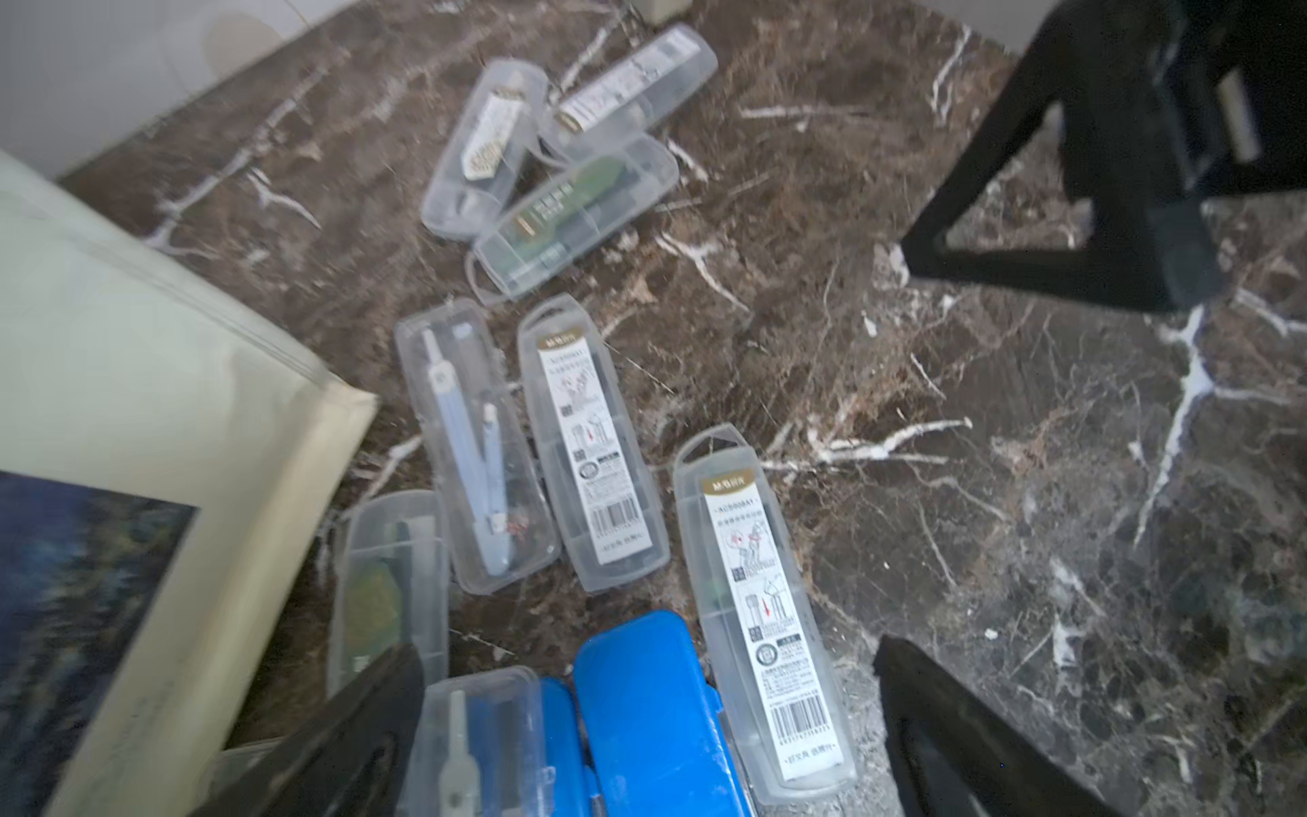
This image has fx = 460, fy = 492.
### Report the longest visible dimension of the white barcode label at <615, 520>. Answer in cm. Answer in JSON.
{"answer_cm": 10.7}

### Set the gripper width for the white barcode label at <615, 520>: how wide is it, in cm? Answer in JSON.
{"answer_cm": 2.3}

